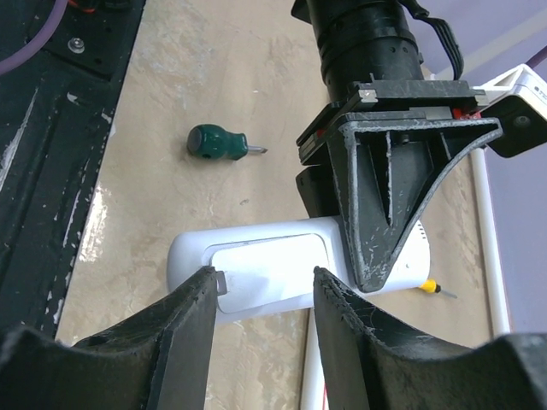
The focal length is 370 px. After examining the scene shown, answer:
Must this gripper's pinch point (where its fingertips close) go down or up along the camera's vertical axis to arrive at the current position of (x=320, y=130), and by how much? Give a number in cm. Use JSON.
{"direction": "up", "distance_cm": 7.0}

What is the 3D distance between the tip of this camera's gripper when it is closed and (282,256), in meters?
0.028

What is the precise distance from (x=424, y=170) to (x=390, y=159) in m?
0.029

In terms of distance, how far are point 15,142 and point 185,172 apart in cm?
13.6

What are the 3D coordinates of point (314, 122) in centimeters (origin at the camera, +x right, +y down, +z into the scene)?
(2.3, -4.6, 21.1)

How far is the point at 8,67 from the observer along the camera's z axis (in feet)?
0.817

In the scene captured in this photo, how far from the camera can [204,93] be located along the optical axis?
0.398 m

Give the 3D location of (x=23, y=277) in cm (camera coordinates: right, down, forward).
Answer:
(-17.2, 5.0, 25.2)

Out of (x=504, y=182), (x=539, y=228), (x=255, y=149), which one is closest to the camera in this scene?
(x=255, y=149)

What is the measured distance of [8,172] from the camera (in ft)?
0.872

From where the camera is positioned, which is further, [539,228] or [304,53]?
[539,228]

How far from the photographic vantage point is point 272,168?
42.0 centimetres

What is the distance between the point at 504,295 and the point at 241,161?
50.2 centimetres

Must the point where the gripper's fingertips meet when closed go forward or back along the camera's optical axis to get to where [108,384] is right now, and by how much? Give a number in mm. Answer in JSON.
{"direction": "back", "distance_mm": 100}

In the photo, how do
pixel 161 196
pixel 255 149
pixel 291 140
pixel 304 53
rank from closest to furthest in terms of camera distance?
pixel 161 196 → pixel 255 149 → pixel 291 140 → pixel 304 53

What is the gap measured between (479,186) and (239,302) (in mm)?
685

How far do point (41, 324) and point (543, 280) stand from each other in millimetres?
755

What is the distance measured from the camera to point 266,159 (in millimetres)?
420

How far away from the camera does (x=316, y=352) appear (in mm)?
354

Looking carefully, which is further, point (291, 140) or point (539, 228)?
point (539, 228)

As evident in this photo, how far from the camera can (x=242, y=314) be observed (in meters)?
0.169

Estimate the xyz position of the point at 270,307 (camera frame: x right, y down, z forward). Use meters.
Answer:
(-0.001, 0.048, 0.173)

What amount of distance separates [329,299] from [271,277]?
68mm

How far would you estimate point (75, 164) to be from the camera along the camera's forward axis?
298mm

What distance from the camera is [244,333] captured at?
0.335m

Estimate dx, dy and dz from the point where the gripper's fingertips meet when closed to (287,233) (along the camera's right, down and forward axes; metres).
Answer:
(0.010, -0.014, 0.033)

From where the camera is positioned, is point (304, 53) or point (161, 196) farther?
point (304, 53)
